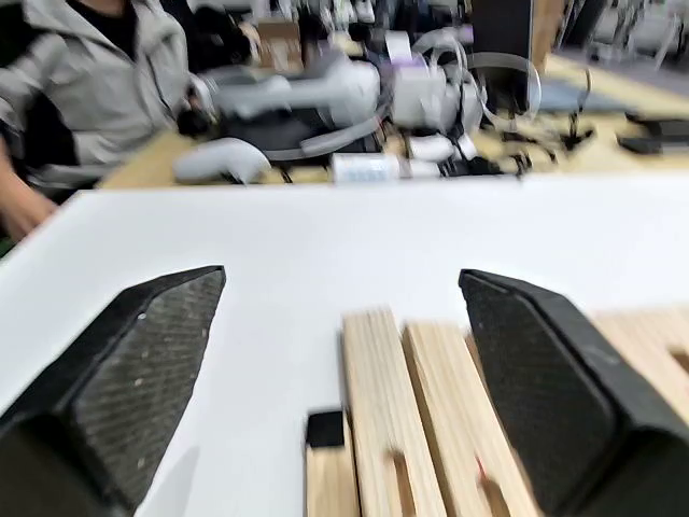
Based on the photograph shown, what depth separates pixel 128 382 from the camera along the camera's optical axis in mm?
57

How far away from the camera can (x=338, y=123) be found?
48.6 cm

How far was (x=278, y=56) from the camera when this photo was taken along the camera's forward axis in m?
1.073

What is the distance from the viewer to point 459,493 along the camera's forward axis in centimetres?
14.2

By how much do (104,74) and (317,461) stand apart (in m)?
0.845

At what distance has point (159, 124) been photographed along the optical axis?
0.750 metres

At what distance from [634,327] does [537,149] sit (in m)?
0.394

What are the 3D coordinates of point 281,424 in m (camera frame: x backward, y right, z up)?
(-0.187, -0.035, -0.090)

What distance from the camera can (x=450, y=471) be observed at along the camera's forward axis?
0.148 metres

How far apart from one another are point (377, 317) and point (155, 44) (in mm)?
805

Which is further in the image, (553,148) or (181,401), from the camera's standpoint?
(553,148)

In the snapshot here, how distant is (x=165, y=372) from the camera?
0.221 ft

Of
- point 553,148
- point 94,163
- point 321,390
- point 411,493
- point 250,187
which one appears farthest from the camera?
point 94,163

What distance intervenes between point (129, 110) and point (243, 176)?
1.645 feet

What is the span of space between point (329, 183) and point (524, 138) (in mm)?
352

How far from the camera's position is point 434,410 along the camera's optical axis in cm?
16.9

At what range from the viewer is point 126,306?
0.208 feet

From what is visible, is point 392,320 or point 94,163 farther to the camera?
point 94,163

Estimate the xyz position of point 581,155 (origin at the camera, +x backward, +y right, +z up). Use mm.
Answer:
(-483, 354, 163)

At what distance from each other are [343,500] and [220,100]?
51.6 cm

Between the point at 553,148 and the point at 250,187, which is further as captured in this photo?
the point at 553,148

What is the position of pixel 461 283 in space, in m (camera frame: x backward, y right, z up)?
(-0.097, 0.035, -0.005)

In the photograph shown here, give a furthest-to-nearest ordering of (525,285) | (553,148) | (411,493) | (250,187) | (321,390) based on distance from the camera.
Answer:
1. (553,148)
2. (250,187)
3. (321,390)
4. (411,493)
5. (525,285)
